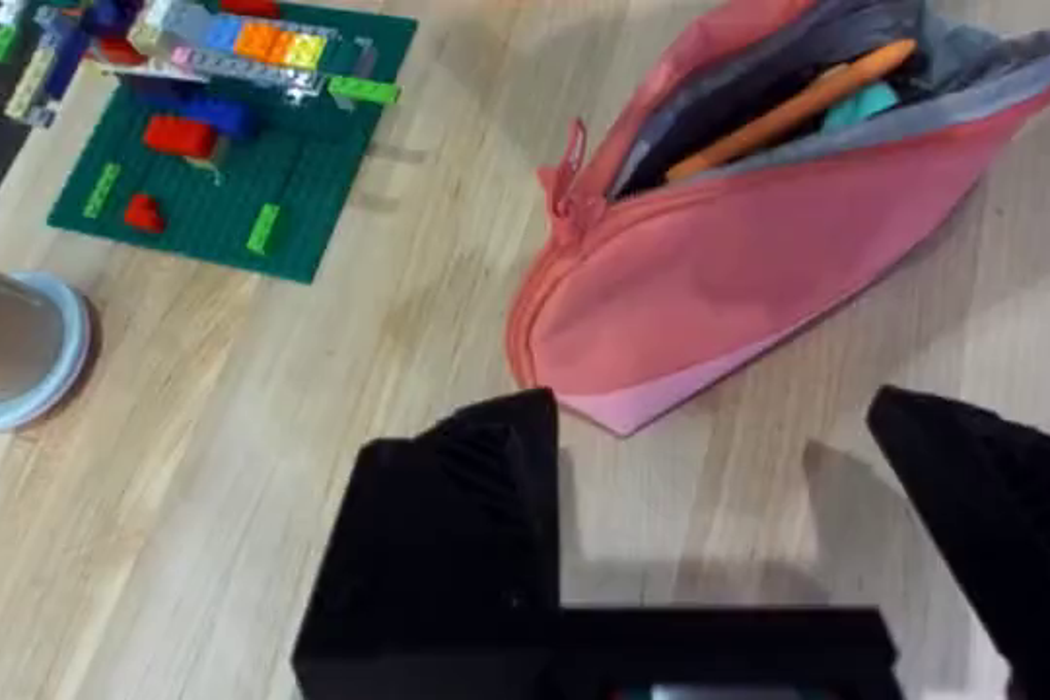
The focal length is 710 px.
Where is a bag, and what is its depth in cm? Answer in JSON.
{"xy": [755, 255], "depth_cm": 24.4}
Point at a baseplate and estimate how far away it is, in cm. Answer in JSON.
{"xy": [232, 164], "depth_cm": 36.9}
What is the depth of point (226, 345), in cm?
34.1
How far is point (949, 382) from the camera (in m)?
0.288
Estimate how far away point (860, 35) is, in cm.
30.2
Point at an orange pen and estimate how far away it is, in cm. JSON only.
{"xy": [794, 109], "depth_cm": 28.5}
